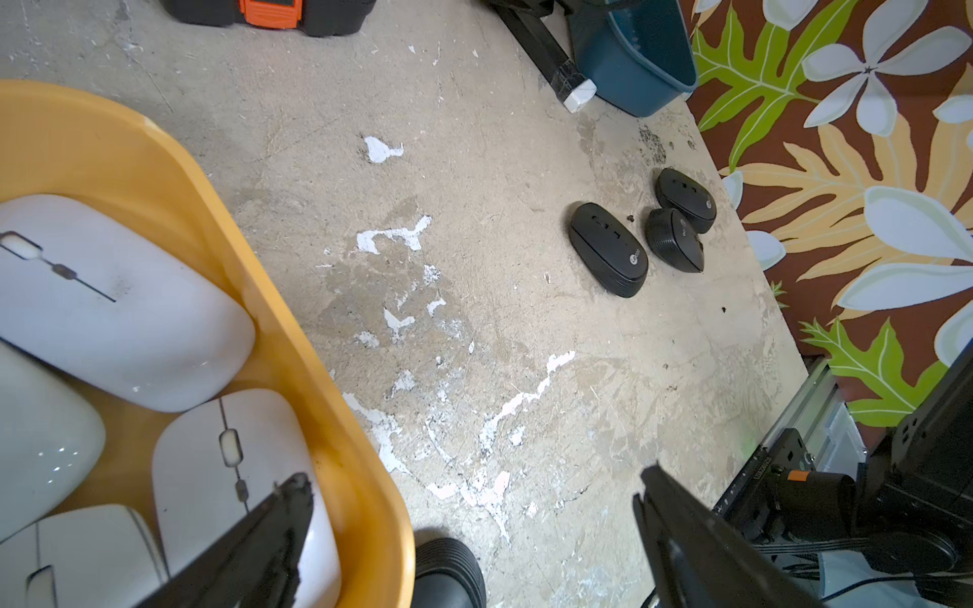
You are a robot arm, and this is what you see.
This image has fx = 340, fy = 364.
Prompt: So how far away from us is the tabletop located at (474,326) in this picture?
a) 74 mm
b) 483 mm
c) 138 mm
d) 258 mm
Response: d

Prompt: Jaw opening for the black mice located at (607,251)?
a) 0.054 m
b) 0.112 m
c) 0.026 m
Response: a

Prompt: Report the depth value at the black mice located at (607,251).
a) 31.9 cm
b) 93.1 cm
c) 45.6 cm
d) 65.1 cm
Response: a

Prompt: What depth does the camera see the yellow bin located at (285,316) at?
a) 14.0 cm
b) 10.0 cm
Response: a

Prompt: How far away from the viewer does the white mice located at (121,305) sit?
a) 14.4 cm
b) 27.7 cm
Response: a

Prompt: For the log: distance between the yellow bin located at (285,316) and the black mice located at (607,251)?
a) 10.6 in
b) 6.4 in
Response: a

